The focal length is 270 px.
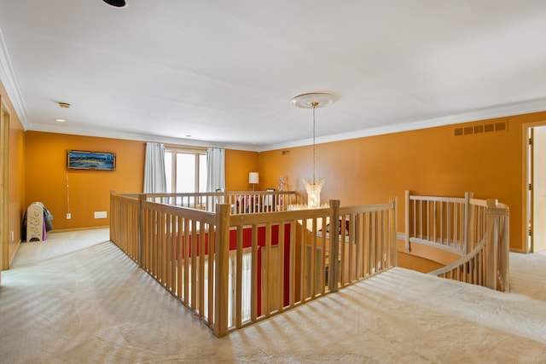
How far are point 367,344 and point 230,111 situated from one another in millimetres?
3750

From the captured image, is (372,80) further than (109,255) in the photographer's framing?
No

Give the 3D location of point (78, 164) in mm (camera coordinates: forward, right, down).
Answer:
(5793, -4230, -370)

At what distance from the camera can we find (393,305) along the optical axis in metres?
2.22

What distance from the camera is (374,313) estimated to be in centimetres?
208

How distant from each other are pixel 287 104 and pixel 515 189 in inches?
142

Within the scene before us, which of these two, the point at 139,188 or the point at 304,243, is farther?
the point at 139,188

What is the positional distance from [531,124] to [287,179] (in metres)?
5.22

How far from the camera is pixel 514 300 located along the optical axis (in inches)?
92.1

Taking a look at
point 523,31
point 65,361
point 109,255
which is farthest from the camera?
point 109,255

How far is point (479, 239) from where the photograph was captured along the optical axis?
3422mm

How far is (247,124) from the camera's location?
5.46 metres

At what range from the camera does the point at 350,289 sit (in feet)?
8.34

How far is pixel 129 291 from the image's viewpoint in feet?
8.13

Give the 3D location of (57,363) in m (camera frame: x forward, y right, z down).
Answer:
(1.50, -1.21, 1.02)

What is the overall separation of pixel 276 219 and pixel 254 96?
2.16 metres

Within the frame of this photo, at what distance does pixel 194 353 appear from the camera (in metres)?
1.56

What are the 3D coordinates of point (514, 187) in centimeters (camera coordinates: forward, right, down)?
(396, 358, 9)

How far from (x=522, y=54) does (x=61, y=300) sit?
4599mm

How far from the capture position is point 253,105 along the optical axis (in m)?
4.05

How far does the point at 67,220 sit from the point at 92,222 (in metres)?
0.45

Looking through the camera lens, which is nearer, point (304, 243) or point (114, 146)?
point (304, 243)

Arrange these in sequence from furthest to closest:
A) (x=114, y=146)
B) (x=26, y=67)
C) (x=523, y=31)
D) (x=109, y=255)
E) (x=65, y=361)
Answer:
1. (x=114, y=146)
2. (x=109, y=255)
3. (x=26, y=67)
4. (x=523, y=31)
5. (x=65, y=361)
